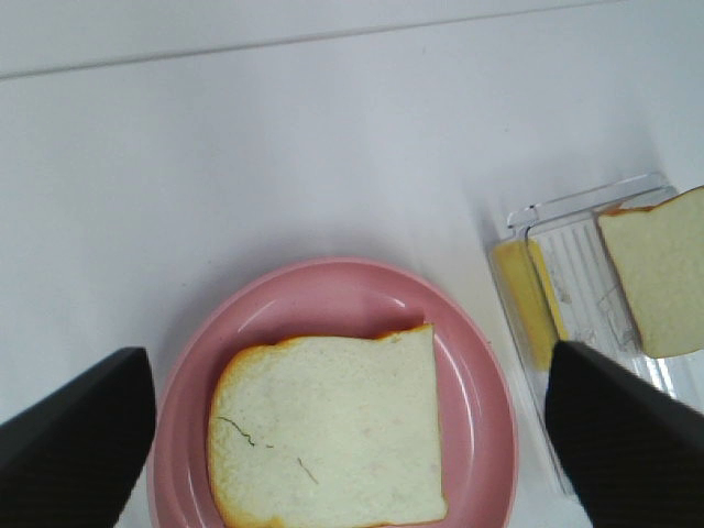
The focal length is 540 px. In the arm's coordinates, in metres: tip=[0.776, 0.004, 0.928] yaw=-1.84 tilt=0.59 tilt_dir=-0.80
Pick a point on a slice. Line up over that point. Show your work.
Slice: pixel (323, 429)
Going straight down, the gripper lands at: (228, 341)
Gap right in the picture ≈ 0.052 m
Gap up in the picture ≈ -0.047 m
Picture right, in the arm's axes = (cos(yaw), sin(yaw)) = (cos(-1.84), sin(-1.84)) = (-0.266, -0.964)
Picture up, in the arm's axes = (-sin(yaw), cos(yaw)) = (0.964, -0.266)
Move = gap right · picture right + gap up · picture up = 0.052 · (-0.266, -0.964) + (-0.047) · (0.964, -0.266) = (-0.059, -0.038) m
Target = tip + move = (0.776, 0.004) + (-0.059, -0.038) = (0.717, -0.034) m
Distance to move = √((-0.059)² + (-0.038)²) = 0.070 m
Lined up before moving (within 0.02 m)? 0.070 ≥ 0.02, so no
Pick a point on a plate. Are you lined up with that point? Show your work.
Plate: pixel (355, 297)
Going straight down, the gripper lands at: (228, 341)
Gap right in the picture ≈ 0.077 m
Gap up in the picture ≈ 0.026 m
Picture right, in the arm's axes = (cos(yaw), sin(yaw)) = (cos(-1.84), sin(-1.84)) = (-0.266, -0.964)
Picture up, in the arm's axes = (-sin(yaw), cos(yaw)) = (0.964, -0.266)
Move = gap right · picture right + gap up · picture up = 0.077 · (-0.266, -0.964) + 0.026 · (0.964, -0.266) = (0.005, -0.081) m
Target = tip + move = (0.776, 0.004) + (0.005, -0.081) = (0.781, -0.077) m
Distance to move = √(0.005² + (-0.081)²) = 0.081 m
Lined up (within 0.02 m)? 0.081 ≥ 0.02, so no
